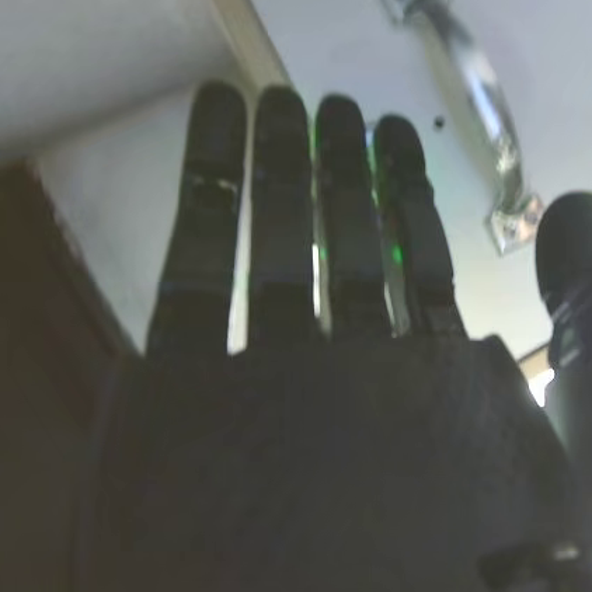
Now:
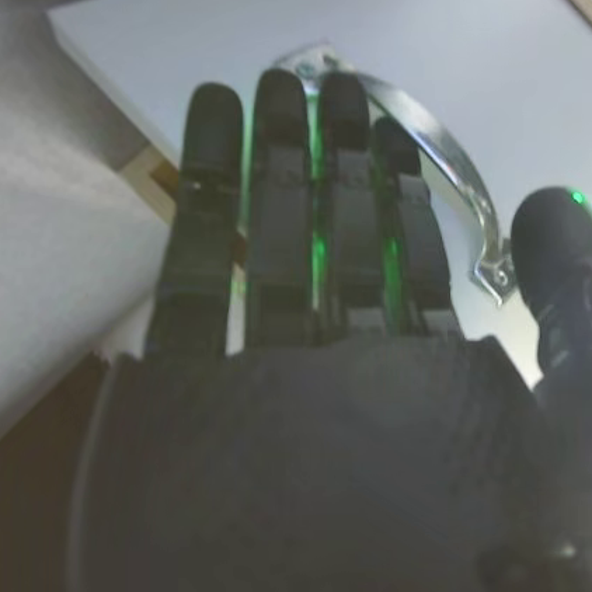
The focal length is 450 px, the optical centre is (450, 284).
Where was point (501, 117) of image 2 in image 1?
out of view
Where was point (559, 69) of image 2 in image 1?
out of view
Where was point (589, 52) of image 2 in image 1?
out of view
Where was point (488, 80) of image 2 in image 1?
out of view
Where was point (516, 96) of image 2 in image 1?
out of view
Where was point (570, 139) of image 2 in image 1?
out of view
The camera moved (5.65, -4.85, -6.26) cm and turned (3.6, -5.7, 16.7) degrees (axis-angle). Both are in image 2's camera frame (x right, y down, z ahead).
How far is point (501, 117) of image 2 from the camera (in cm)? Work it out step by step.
Match in image 1: out of view, so can't triangulate
Depth: about 29.5 cm
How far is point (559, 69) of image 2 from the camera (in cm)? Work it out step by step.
Match in image 1: out of view, so can't triangulate
Depth: about 30.2 cm
